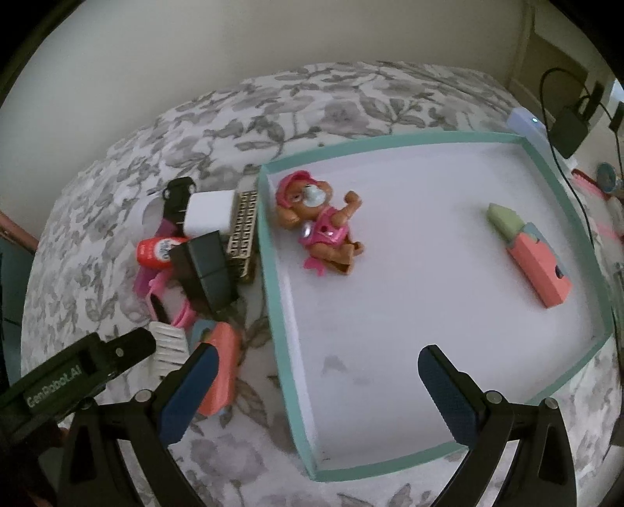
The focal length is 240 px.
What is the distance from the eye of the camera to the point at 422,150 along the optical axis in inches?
7.12

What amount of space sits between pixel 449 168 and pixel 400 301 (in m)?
0.135

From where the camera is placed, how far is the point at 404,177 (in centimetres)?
18.2

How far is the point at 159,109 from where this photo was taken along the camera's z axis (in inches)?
13.46

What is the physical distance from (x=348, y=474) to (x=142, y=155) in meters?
0.473

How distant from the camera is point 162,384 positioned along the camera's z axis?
6.6 centimetres

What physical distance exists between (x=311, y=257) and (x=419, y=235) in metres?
0.081

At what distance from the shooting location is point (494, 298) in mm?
139

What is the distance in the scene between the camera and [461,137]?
167 mm

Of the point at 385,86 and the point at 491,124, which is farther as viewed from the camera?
the point at 385,86

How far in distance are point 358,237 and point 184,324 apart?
147 mm

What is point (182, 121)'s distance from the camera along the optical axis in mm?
293

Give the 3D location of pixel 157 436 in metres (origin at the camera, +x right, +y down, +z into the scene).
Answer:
(-0.044, 0.045, 0.045)

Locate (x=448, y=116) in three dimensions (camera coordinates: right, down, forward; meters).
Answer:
(0.155, -0.186, 0.204)

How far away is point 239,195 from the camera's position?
188mm

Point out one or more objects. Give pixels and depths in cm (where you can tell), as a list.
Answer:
- black adapter [569,128]
- gold grid box [244,229]: 17.5 cm
- teal-rimmed white tray [269,249]: 15.4 cm
- coral block [222,366]

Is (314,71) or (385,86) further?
(314,71)

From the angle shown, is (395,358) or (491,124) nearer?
(395,358)
